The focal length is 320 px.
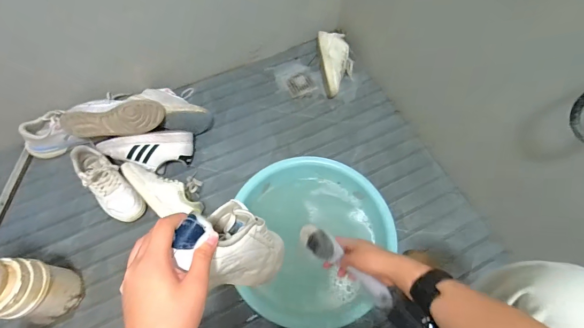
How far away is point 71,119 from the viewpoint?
808mm

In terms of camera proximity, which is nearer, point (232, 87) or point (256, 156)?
point (256, 156)

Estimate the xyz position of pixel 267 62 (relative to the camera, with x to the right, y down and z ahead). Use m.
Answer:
(-0.083, -0.348, 1.085)

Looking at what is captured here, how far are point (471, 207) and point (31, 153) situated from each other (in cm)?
120.0

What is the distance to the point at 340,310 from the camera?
2.087ft

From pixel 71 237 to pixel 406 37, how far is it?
42.08 inches

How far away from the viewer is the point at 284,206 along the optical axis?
2.669ft

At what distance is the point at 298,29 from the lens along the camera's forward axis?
1.087m

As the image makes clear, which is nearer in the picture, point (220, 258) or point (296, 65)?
point (220, 258)

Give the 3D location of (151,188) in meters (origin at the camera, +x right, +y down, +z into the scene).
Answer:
(-0.354, 0.061, 0.796)

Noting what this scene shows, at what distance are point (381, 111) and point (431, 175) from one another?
0.815 feet

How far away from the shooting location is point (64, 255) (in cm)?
80.5

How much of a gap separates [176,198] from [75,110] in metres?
0.341

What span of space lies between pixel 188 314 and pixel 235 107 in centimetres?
78.9

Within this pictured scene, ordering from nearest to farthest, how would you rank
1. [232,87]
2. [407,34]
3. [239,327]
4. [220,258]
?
[220,258] < [239,327] < [407,34] < [232,87]

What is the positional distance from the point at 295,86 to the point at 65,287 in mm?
811

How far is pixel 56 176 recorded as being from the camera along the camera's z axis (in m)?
0.880

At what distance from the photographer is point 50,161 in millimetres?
887

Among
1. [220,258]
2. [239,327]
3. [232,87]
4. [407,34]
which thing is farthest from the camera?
[232,87]

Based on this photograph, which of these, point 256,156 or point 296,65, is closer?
point 256,156

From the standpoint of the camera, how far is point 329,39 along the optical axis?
3.362 feet

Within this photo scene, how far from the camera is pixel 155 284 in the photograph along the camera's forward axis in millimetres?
285

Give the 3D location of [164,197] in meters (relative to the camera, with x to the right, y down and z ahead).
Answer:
(-0.318, 0.083, 0.792)
